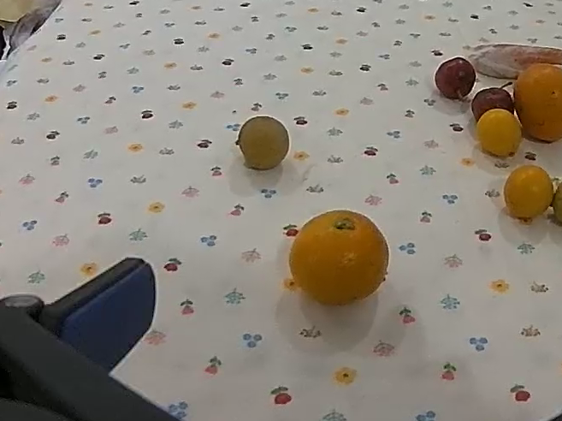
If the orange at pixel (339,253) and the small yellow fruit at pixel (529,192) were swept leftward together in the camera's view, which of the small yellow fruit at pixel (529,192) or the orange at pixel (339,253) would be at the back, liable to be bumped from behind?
The small yellow fruit
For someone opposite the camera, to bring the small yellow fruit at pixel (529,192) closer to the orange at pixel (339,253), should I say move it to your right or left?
Right
